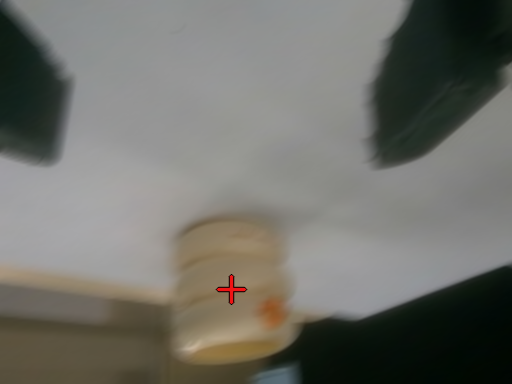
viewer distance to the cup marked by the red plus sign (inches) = 12.0
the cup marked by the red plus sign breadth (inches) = 3.7
